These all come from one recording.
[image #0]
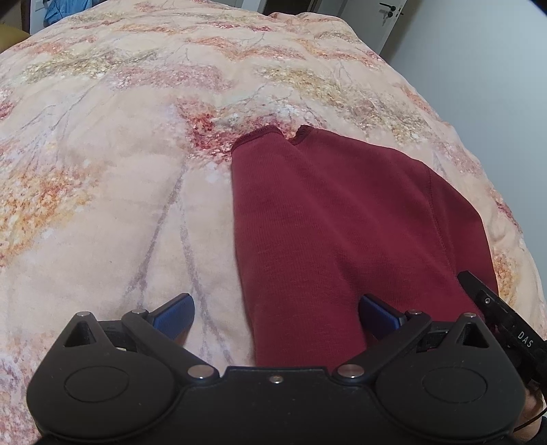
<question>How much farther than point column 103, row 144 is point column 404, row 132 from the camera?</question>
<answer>18.3 centimeters</answer>
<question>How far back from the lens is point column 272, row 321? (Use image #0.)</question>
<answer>13.1 centimeters</answer>
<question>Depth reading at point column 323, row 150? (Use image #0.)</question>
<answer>21.0 centimeters</answer>
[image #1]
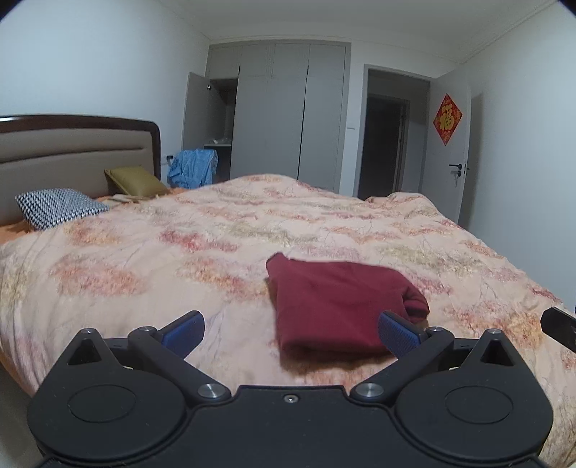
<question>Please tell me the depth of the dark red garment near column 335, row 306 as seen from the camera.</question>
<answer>39.0 centimeters</answer>
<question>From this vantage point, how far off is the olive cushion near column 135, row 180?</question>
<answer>156.0 centimeters</answer>
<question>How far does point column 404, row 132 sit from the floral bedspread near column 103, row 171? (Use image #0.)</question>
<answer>42.9 centimeters</answer>
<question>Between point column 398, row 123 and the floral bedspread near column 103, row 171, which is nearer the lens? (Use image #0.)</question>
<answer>the floral bedspread near column 103, row 171</answer>
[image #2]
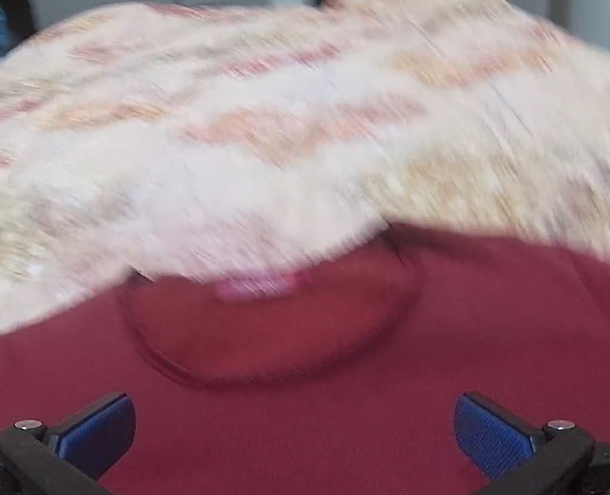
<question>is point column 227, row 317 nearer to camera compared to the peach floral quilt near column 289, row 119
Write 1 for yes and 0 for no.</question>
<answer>1</answer>
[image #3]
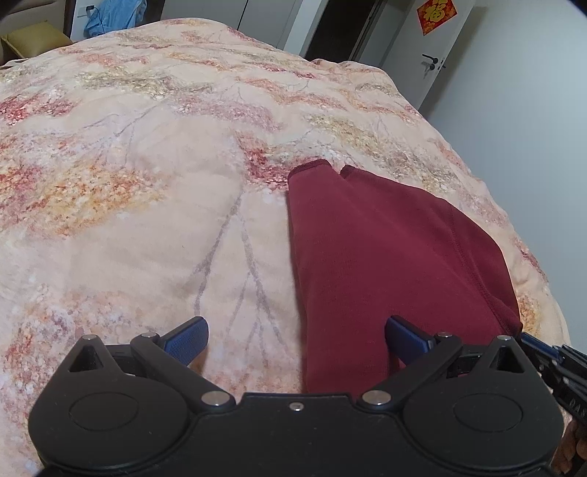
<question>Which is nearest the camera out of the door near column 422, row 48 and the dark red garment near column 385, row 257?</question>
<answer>the dark red garment</answer>
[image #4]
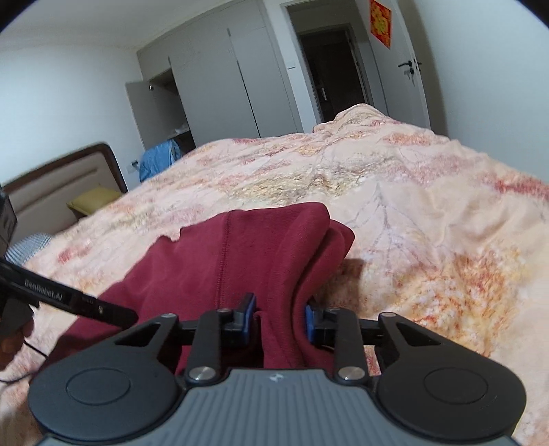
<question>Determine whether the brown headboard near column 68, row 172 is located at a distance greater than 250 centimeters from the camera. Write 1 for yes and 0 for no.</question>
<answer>0</answer>
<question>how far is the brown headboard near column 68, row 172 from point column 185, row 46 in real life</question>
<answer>201.4 centimeters</answer>
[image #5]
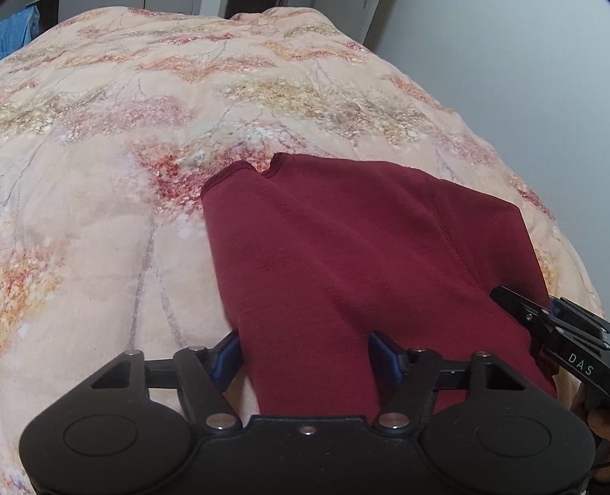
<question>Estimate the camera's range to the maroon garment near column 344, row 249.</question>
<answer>16.3 centimeters</answer>
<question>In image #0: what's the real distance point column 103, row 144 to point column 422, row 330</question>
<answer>27.1 centimeters</answer>
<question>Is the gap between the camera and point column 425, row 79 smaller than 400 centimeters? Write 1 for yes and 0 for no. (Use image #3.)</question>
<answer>1</answer>
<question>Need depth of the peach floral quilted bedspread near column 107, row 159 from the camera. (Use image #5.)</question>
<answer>23.3 centimeters</answer>
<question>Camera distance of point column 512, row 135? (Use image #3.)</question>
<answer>125.1 centimeters</answer>
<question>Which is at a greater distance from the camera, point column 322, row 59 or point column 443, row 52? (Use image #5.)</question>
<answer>point column 443, row 52</answer>
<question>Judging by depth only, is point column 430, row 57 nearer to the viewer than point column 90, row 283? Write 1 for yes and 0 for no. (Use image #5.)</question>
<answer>0</answer>
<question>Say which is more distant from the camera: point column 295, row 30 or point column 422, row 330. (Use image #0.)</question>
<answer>point column 295, row 30</answer>
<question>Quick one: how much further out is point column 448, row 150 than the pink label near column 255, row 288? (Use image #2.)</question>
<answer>12.6 centimeters</answer>
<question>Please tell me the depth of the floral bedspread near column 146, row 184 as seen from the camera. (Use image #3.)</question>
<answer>22.1 centimeters</answer>
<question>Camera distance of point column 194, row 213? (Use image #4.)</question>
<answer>50.8 centimeters</answer>
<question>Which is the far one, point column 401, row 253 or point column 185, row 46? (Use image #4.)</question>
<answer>point column 185, row 46</answer>
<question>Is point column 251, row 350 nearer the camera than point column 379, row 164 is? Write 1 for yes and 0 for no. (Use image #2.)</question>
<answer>1</answer>
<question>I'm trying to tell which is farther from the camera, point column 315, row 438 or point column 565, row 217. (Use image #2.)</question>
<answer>point column 565, row 217</answer>
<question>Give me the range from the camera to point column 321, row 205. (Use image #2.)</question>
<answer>37.8 centimeters</answer>
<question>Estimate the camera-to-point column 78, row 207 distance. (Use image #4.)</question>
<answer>141.8 centimeters</answer>
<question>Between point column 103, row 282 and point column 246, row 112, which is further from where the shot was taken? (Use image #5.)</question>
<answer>point column 246, row 112</answer>
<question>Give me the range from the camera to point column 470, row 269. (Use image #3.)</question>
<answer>20.0 centimeters</answer>
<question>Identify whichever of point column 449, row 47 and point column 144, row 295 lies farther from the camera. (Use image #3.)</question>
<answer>point column 449, row 47</answer>
